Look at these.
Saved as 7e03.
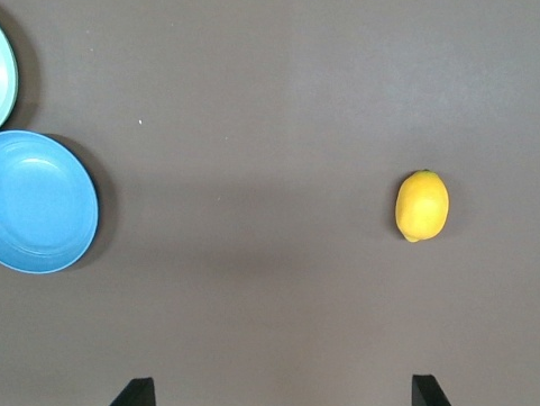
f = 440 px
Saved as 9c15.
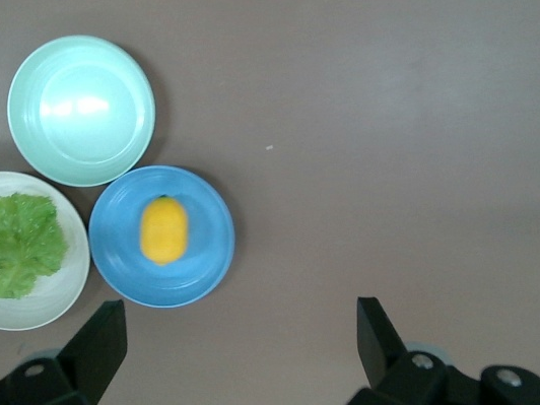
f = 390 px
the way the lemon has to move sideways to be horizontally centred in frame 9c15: right.
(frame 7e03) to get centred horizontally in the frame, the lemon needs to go left.
